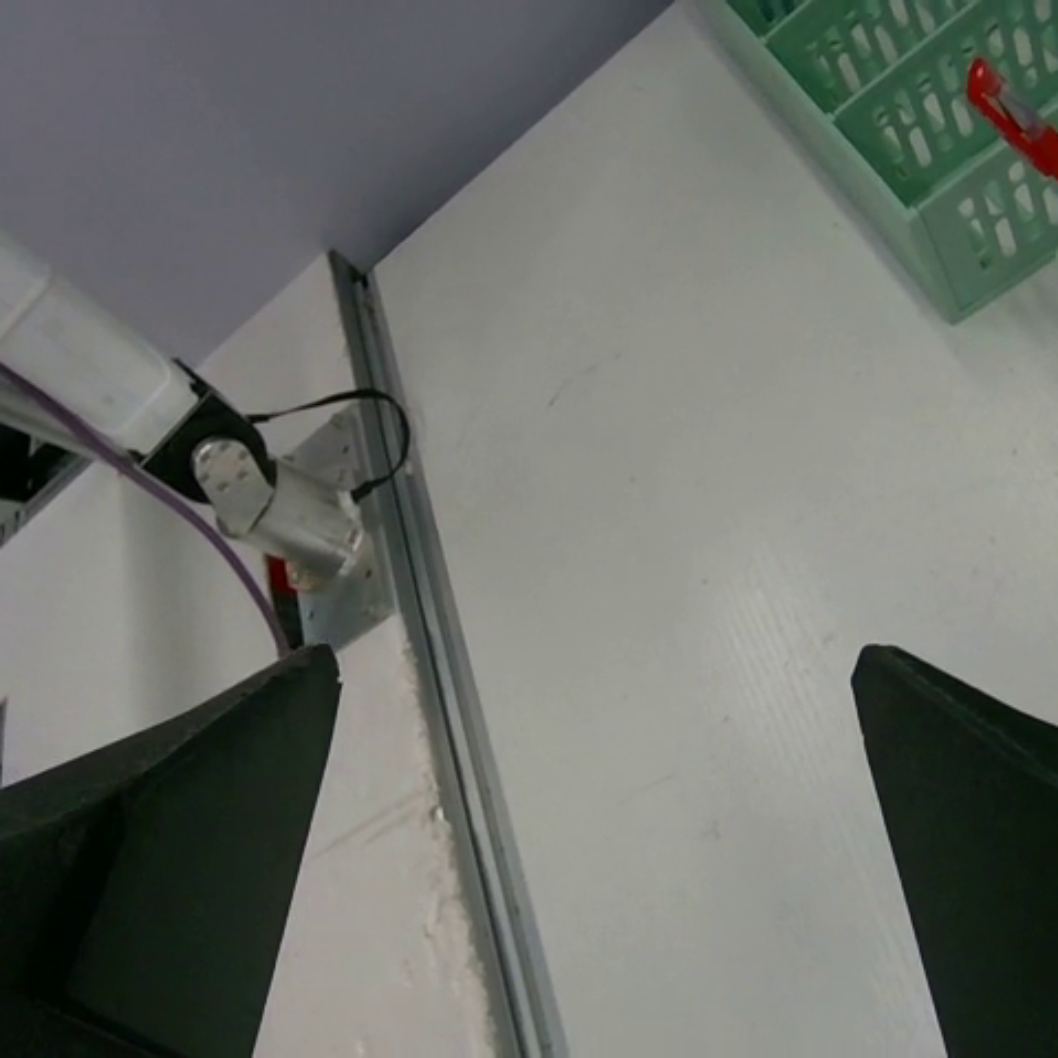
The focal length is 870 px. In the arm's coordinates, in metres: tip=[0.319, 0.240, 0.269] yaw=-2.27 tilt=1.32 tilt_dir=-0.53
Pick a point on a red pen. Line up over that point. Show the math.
Red pen: pixel (992, 98)
Going straight down, the gripper lands at: (950, 821)
Error right in the picture ≈ 0.084 m
Error up in the picture ≈ 0.222 m
Picture right, in the arm's axes = (cos(yaw), sin(yaw)) = (cos(-2.27), sin(-2.27)) = (-0.644, -0.765)
Picture up, in the arm's axes = (-sin(yaw), cos(yaw)) = (0.765, -0.644)
Move = error right * picture right + error up * picture up = 0.084 * (-0.644, -0.765) + 0.222 * (0.765, -0.644) = (0.116, -0.207) m
Goal = tip + move = (0.319, 0.240) + (0.116, -0.207) = (0.435, 0.033) m
Length of the move = sqrt(0.116^2 + (-0.207)^2) = 0.237 m
Already lined up (within 0.02 m)? 0.237 >= 0.02, so no
